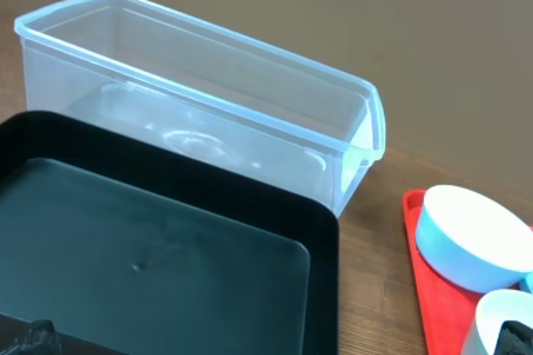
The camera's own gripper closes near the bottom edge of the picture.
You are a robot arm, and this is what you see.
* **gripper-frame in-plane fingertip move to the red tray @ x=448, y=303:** right: 14.6 centimeters and down: 19.3 centimeters
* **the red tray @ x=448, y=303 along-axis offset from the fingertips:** 23.6 centimeters
